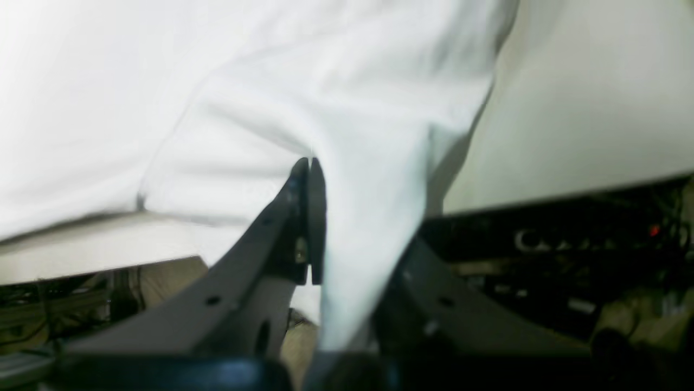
i need the depth for the point at 595,21
Answer in mm. A rough figure will do. Number only.
Answer:
124
Which is more close to camera, the point at 73,51 or the point at 520,180?
Answer:
point at 520,180
What's the z-distance of the point at 555,55 from the camera? Answer in mm. A rough figure will do. Number only.
Answer:
127
what depth is the point at 682,115 at
Answer in mm. A rough figure will do. Number only.
Answer:
114
Can you tell how far the point at 585,30 is from the camera? Answer in mm. A rough figure will do. Number only.
Answer:
125
